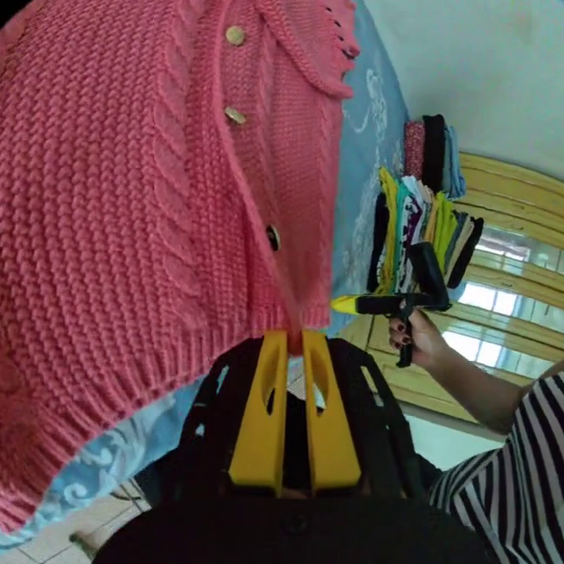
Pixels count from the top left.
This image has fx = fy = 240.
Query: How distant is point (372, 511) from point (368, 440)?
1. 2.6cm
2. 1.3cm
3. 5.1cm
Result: 1. 2.6cm
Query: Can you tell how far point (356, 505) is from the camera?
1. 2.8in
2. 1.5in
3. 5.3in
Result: 2. 1.5in
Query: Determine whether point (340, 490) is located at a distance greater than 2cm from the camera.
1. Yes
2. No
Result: 1. Yes
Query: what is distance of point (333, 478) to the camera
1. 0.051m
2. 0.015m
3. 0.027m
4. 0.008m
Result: 1. 0.051m
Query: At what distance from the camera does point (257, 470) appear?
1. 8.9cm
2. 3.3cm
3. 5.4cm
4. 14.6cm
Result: 3. 5.4cm
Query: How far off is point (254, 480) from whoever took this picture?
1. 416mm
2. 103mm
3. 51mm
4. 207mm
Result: 3. 51mm
